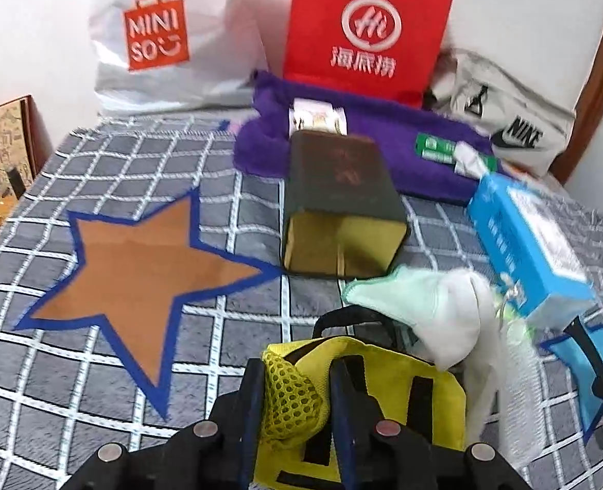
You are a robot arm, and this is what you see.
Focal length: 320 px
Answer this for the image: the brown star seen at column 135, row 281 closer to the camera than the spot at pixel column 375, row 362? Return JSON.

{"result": false}

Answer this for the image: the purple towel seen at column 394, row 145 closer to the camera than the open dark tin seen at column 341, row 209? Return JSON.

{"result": false}

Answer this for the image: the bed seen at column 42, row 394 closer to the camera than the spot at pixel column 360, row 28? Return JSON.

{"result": true}

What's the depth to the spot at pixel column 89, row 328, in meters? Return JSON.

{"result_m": 0.169}

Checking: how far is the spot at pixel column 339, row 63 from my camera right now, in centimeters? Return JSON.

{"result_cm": 41.5}

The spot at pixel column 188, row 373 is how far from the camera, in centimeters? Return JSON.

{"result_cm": 16.3}

